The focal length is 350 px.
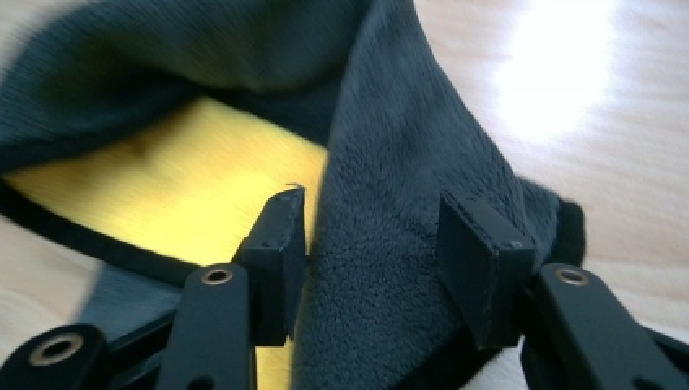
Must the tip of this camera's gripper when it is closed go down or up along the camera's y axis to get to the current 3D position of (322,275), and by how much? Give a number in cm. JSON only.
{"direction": "down", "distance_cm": 2.2}

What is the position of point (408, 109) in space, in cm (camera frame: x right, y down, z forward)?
(3.2, -4.1, 17.2)

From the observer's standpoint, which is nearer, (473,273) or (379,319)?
(473,273)

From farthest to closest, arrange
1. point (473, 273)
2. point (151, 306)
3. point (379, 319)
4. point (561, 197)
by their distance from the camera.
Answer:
point (561, 197), point (151, 306), point (379, 319), point (473, 273)

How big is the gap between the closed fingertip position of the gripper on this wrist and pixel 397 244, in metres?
0.03

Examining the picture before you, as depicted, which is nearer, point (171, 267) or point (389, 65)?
point (171, 267)

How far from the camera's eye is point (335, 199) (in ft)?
0.48

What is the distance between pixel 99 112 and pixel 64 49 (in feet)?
0.11

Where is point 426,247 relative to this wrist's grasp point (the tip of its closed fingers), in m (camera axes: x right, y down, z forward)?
(0.022, 0.013, 0.020)

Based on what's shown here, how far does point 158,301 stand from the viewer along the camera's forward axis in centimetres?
13.9

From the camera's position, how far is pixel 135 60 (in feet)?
0.56

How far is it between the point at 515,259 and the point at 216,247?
12.3cm

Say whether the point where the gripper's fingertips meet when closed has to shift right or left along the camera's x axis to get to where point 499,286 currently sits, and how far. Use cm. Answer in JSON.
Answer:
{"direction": "right", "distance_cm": 2.3}

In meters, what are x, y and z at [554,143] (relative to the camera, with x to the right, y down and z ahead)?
(0.107, -0.026, 0.178)

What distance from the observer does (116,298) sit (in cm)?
14.4

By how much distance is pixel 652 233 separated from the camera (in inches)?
5.85

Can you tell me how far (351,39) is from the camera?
0.18 meters

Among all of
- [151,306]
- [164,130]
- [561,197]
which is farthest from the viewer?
[164,130]

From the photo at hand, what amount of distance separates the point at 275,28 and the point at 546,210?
0.15 m

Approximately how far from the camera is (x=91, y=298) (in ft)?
0.48

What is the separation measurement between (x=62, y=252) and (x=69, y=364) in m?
0.15

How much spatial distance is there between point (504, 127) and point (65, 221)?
8.87 inches

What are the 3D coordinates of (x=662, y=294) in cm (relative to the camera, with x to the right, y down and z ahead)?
(12.2, 3.9, 13.5)

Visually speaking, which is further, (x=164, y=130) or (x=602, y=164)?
(x=164, y=130)

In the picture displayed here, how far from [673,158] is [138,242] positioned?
255mm

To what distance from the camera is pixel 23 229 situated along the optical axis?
173mm

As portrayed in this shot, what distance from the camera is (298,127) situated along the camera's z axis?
7.34 inches
